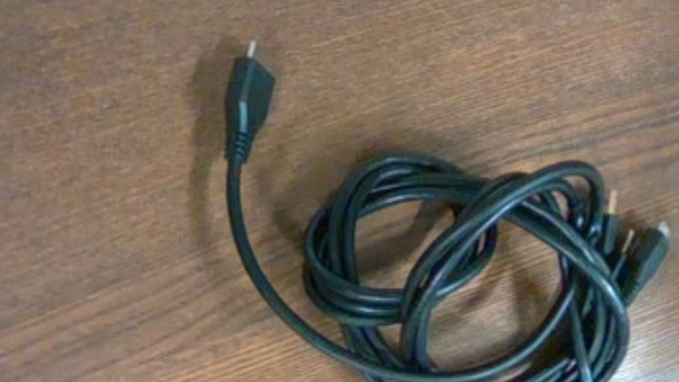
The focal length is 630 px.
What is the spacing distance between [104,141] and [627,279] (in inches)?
9.50

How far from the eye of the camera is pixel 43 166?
28.4 centimetres

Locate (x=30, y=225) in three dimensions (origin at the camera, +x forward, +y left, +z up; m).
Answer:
(0.280, 0.127, -0.015)

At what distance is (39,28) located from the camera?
0.29m

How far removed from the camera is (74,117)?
0.29m

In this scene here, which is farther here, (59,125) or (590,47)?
(590,47)

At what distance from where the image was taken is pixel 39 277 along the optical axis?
0.908ft

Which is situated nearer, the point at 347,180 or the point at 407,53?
the point at 347,180

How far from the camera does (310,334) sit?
0.837ft

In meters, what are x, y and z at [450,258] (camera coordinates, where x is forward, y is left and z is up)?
(0.223, -0.040, -0.024)

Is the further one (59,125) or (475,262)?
(59,125)

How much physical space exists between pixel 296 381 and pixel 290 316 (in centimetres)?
3.6

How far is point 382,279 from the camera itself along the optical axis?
0.28 m

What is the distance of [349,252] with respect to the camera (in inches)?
10.48

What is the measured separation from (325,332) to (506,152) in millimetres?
119

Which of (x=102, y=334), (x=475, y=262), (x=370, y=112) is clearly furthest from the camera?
(x=370, y=112)

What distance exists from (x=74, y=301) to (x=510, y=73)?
8.69 inches

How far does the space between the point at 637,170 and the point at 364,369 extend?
0.17 metres

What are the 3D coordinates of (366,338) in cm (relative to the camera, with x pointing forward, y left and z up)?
(25.7, -1.2, -6.1)

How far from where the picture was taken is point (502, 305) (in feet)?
0.94

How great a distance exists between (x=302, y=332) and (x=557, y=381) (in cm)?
11.6

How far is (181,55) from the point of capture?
296 mm

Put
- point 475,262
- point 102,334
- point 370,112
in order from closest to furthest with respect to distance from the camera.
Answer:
1. point 475,262
2. point 102,334
3. point 370,112
